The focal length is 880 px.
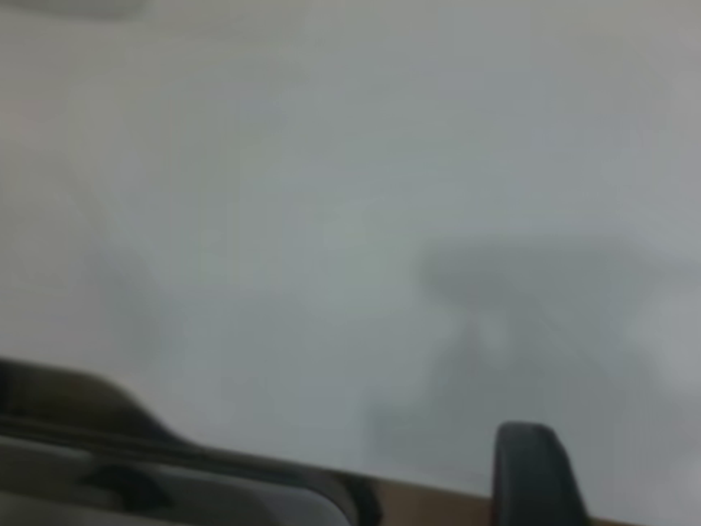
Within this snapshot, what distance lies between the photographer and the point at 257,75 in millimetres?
407

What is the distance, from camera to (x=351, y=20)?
0.405 meters

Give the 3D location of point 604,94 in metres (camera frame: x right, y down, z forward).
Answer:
(0.115, -0.076, 0.401)

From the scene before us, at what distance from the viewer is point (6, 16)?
41.1cm

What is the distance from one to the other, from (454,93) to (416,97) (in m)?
0.017

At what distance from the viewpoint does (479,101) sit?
0.403m

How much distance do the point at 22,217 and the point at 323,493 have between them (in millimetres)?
191

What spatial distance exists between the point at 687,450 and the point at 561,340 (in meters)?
0.074

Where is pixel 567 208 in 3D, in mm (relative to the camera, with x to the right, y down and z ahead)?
(98, -25, 402)

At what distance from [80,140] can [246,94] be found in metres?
0.081

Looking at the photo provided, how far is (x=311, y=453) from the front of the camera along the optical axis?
1.334 feet

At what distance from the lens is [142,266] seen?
410 mm

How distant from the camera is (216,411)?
1.341 ft

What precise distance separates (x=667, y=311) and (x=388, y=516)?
6.23 inches

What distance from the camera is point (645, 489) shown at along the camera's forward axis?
0.400 metres

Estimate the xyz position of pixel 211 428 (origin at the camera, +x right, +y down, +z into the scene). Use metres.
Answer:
(-0.065, 0.077, 0.409)

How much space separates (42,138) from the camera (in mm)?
411

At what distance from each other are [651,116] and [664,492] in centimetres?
16.9
